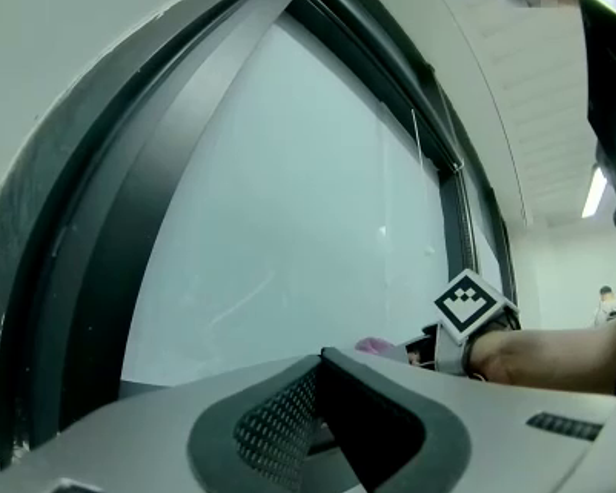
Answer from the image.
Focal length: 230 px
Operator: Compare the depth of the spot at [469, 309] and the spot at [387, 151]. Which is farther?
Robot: the spot at [387, 151]
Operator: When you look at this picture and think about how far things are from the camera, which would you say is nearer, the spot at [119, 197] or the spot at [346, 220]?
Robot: the spot at [119, 197]
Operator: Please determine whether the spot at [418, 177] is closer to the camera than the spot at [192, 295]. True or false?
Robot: false
